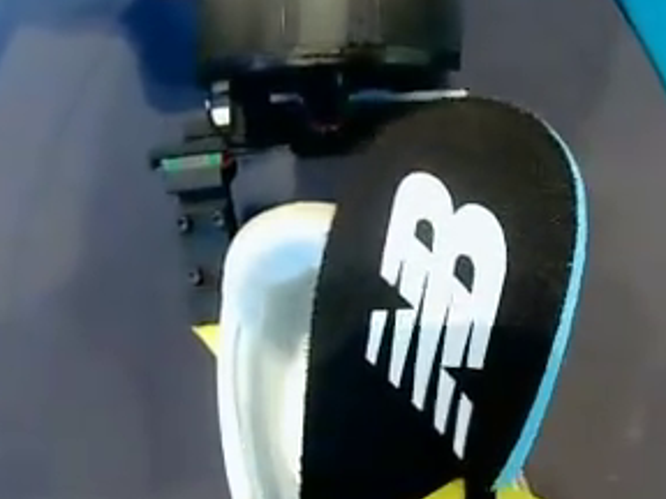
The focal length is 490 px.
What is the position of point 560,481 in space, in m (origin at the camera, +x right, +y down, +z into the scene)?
(0.101, 0.108, 0.189)

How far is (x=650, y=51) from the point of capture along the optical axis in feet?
0.825

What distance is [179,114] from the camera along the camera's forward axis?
0.958 ft

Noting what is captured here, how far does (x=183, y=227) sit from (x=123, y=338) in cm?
11.1

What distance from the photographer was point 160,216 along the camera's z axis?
270mm

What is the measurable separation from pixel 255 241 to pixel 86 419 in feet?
0.630

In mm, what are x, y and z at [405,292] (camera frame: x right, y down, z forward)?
(16, 9, 103)

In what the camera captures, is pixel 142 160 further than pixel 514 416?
Yes

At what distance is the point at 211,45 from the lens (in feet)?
0.317

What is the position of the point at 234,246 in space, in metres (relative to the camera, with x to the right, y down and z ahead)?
(-0.027, -0.001, 0.131)

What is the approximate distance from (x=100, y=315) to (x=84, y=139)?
0.126m

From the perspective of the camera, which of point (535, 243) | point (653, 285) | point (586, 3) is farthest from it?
point (586, 3)

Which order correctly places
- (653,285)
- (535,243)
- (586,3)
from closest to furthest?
1. (535,243)
2. (653,285)
3. (586,3)

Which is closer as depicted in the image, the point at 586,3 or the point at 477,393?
the point at 477,393

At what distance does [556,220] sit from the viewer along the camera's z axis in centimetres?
8.5

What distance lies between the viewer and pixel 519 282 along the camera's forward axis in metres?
0.088

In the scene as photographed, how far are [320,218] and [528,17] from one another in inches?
9.51

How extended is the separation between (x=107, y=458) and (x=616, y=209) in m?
0.309

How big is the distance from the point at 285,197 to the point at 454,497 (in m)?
0.192

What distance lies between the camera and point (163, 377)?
0.788 ft

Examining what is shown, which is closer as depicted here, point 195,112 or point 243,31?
point 243,31

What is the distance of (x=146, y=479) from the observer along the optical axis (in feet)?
0.739

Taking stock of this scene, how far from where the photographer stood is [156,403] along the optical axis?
9.31 inches
